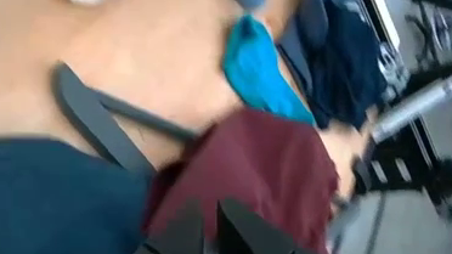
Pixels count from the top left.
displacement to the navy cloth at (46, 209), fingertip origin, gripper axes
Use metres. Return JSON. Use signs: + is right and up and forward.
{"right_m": -0.080, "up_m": -0.057, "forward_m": 0.099}
